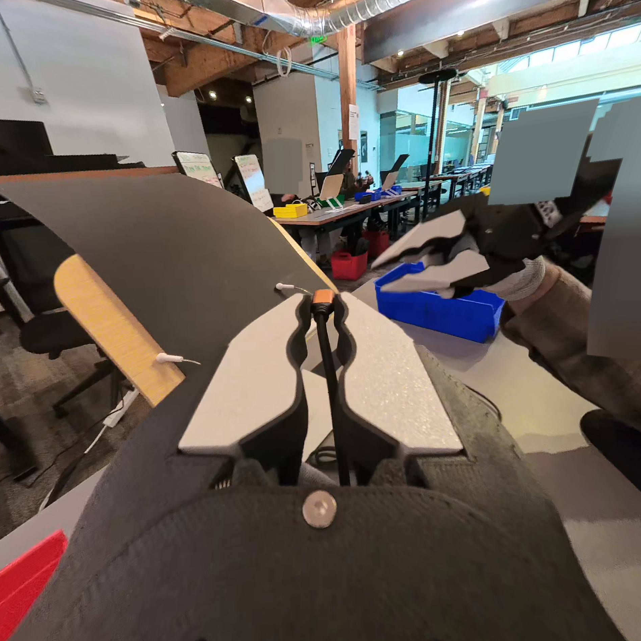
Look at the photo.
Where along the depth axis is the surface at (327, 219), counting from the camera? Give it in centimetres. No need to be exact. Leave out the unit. 243
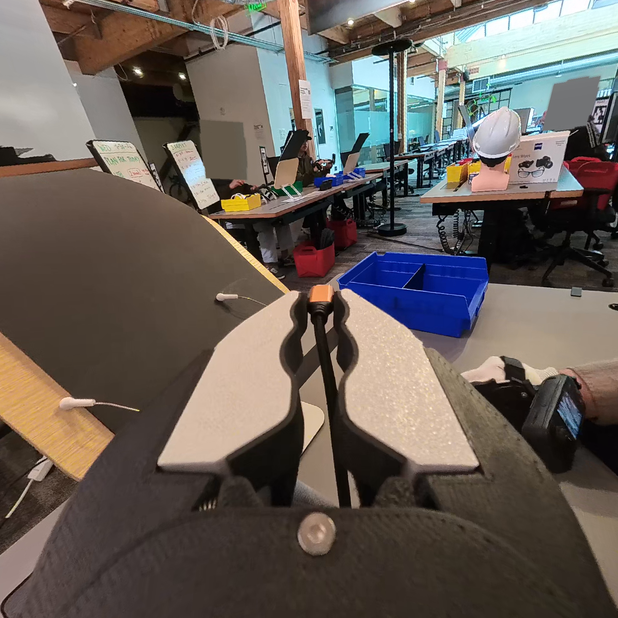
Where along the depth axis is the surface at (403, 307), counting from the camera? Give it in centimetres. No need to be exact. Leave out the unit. 65
